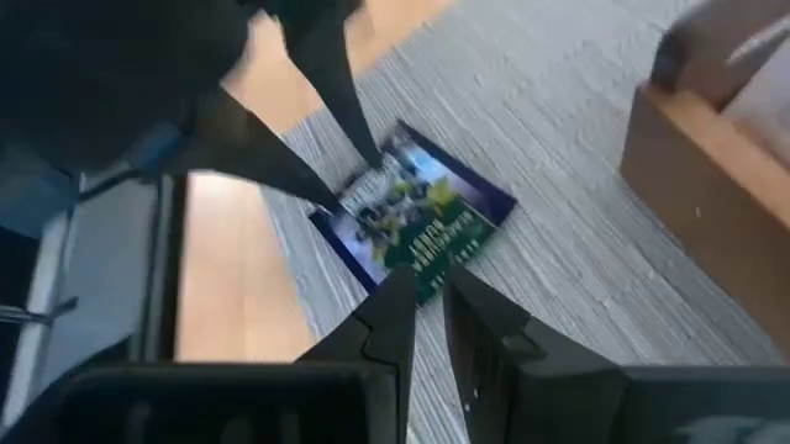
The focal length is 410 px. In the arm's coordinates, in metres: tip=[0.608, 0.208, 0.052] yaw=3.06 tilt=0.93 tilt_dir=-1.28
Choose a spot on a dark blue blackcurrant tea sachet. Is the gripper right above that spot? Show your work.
Dark blue blackcurrant tea sachet: at (414, 215)
Where the gripper would land: (479, 326)
Offset right in the image: about -0.022 m
Offset up in the image: about 0.049 m
Image right, in the arm's axes = (cos(yaw), sin(yaw)) = (cos(3.06), sin(3.06)) = (-0.997, 0.082)
Image up, in the arm's axes = (-sin(yaw), cos(yaw)) = (-0.082, -0.997)
Move = offset right * image right + offset up * image up = -0.022 * (-0.997, 0.082) + 0.049 * (-0.082, -0.997) = (0.018, -0.051) m
Target = tip + move = (0.608, 0.208) + (0.018, -0.051) = (0.626, 0.157) m
Distance to move = sqrt(0.018^2 + (-0.051)^2) = 0.054 m
Lined up (within 0.02 m)? 0.054 >= 0.02, so no
